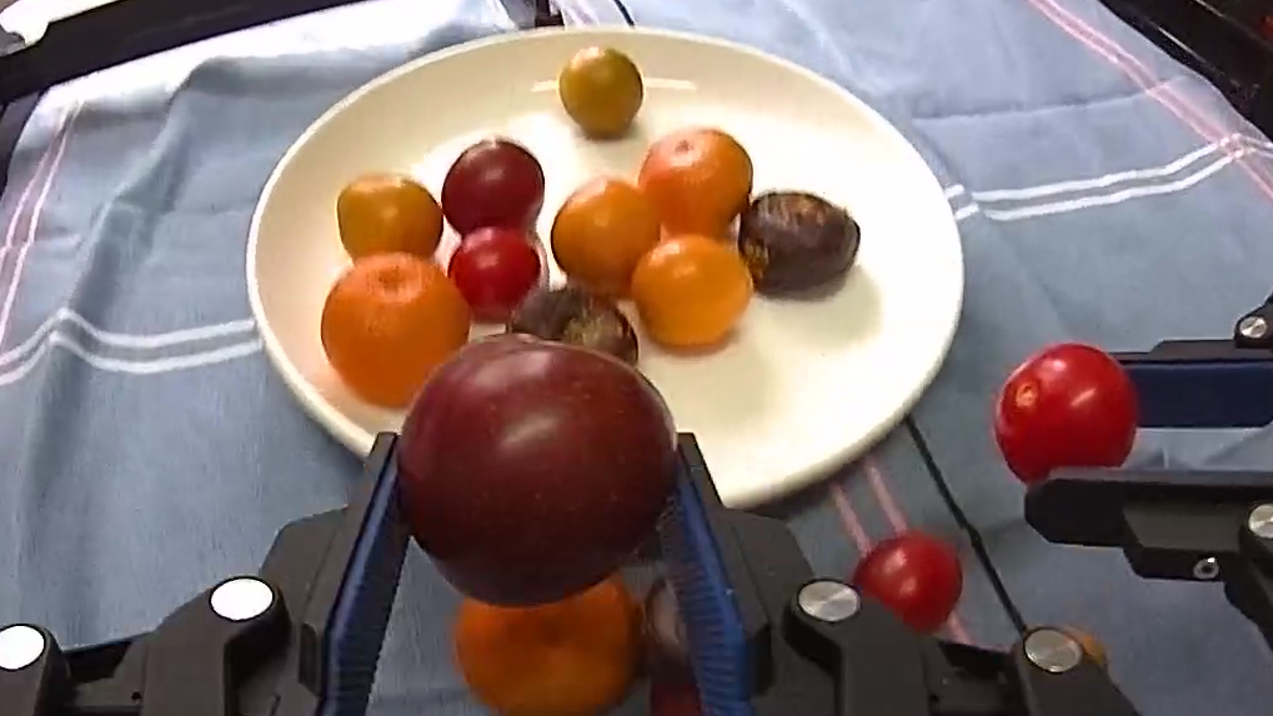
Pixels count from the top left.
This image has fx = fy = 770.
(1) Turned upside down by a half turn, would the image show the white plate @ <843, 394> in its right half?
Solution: No
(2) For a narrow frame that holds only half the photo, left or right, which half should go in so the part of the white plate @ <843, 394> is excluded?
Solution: Left
